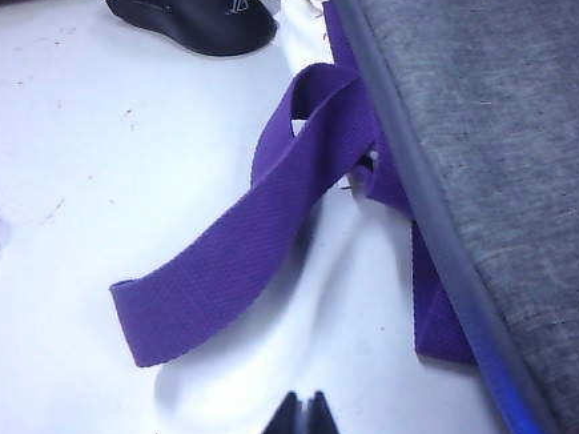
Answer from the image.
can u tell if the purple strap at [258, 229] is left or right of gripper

Left.

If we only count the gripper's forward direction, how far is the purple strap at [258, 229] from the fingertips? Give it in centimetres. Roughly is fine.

Around 12cm.

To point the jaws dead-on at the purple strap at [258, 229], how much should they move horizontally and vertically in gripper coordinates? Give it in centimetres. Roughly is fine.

3cm left / 6cm down.

